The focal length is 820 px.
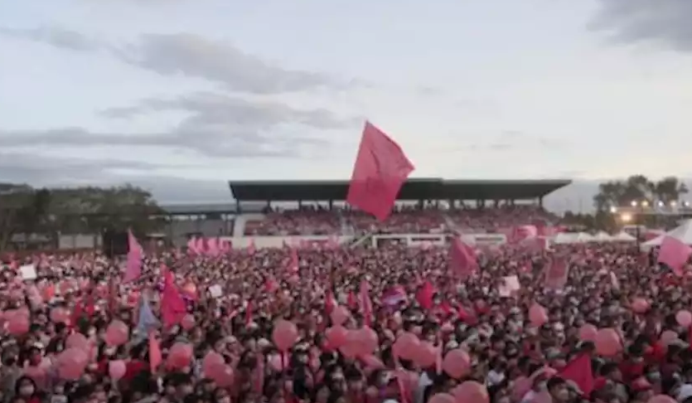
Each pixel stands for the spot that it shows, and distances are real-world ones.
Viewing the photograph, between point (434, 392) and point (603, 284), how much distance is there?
41.9 feet

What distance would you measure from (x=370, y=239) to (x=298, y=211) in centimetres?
1627

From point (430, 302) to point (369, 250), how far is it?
25941mm

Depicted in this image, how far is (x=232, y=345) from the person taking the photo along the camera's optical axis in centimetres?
972

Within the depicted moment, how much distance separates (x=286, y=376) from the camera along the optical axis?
862 cm

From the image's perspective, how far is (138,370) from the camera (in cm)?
900

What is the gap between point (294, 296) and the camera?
17180 millimetres

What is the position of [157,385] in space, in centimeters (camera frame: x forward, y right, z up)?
(788, -181, -177)

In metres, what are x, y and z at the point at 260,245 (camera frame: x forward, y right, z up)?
(45.71, -4.75, -2.42)

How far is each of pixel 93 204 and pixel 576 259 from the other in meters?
47.4

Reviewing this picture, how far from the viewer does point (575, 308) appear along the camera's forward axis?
14017mm

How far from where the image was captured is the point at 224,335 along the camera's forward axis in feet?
36.0

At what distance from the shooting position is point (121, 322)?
10915mm

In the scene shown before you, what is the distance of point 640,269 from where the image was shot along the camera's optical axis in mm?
23111

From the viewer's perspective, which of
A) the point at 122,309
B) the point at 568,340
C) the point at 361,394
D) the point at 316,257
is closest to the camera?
the point at 361,394

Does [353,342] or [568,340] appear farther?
[568,340]

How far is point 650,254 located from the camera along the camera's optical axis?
26.8 meters

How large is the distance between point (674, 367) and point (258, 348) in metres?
4.54

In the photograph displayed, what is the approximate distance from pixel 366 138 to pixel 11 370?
477 centimetres

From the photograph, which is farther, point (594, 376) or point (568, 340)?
point (568, 340)

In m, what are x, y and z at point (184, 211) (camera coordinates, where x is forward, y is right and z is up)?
(72.01, -14.18, -0.92)

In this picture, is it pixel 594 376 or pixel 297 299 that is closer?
pixel 594 376

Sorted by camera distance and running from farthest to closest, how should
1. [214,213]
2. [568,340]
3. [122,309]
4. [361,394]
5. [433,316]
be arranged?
[214,213], [122,309], [433,316], [568,340], [361,394]
